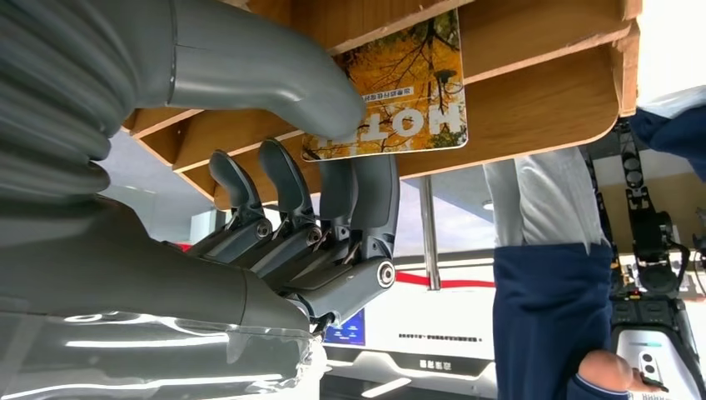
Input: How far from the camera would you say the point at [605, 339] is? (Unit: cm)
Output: 82.3
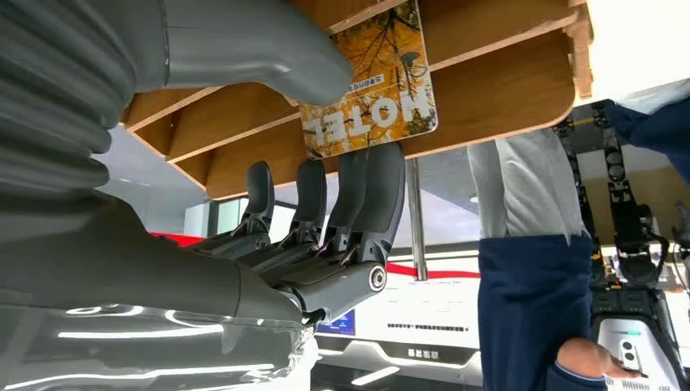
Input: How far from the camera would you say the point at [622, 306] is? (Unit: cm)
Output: 115.4
